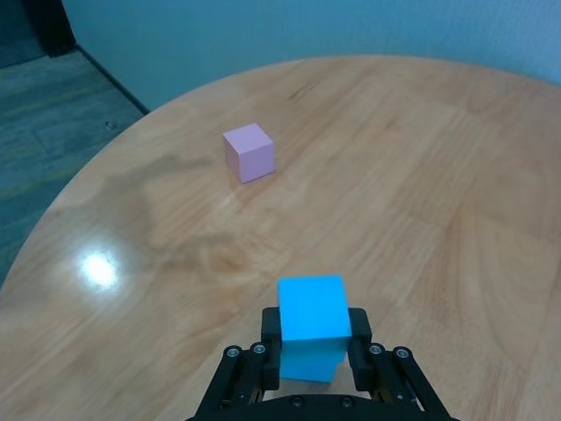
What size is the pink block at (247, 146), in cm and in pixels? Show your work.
Real span ~ 4.1 cm
Edge pixels: (241, 128), (257, 178)
Span in the image = sqrt((257 - 241)**2 + (178 - 128)**2) = 52 px
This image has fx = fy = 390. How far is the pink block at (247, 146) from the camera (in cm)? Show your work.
Distance = focal length * real span / span in the image = 390 * 4.1 / 52 = 30.7 cm
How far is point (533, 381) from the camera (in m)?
0.210
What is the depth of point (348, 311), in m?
0.168
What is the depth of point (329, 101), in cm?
39.2
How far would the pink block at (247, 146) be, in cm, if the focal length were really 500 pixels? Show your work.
Distance = focal length * real span / span in the image = 500 * 4.1 / 52 = 39.4 cm
